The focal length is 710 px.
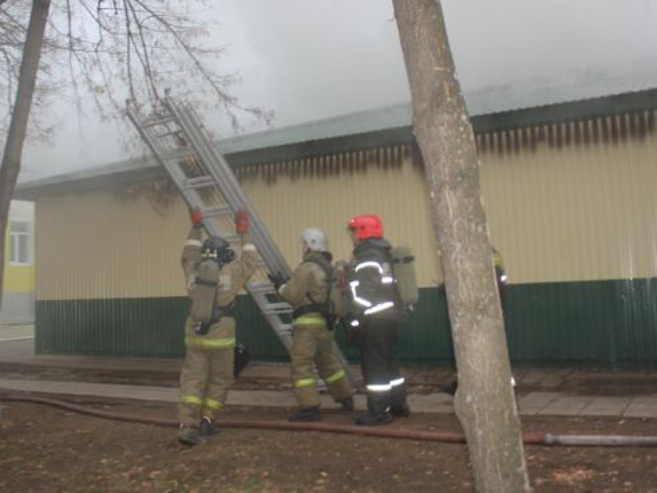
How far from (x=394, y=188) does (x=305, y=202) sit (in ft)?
4.71

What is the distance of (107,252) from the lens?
12464mm

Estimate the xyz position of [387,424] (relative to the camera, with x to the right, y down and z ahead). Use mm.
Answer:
(499, 1511, 6063)

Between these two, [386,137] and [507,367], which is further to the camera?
[386,137]

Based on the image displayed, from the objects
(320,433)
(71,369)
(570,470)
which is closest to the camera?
(570,470)

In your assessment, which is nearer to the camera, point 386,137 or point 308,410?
point 308,410

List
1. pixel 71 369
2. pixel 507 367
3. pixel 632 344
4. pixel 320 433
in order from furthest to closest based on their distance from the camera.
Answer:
pixel 71 369, pixel 632 344, pixel 320 433, pixel 507 367

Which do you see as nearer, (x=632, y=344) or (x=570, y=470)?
(x=570, y=470)

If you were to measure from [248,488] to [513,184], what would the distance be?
6018 mm

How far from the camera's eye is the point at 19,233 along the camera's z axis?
30.7 metres

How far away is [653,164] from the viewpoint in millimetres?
8563

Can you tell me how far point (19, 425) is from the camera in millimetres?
6558

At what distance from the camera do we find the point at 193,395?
18.6 feet

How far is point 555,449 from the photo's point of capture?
4.99 m

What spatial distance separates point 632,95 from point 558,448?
4.90 meters

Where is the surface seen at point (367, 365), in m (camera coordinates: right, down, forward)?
(0.33, 1.03, 6.17)

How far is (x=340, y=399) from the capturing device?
680 cm

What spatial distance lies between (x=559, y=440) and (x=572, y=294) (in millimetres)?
4303

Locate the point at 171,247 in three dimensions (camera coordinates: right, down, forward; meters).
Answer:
(-2.63, 0.01, 11.78)

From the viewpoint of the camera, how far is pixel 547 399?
7097 mm

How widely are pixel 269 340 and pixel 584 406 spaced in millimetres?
5258

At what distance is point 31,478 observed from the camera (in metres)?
4.79

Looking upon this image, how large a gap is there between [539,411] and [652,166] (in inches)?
148
